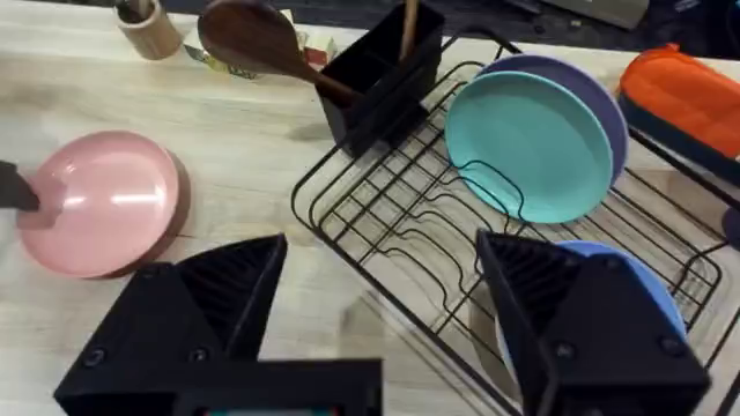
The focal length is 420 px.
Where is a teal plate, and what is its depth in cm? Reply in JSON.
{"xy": [523, 128], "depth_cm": 42.9}
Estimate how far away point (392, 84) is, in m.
0.43
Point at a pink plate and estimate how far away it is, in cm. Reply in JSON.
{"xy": [106, 183], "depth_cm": 50.3}
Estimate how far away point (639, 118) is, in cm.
53.1
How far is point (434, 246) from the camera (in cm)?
48.0
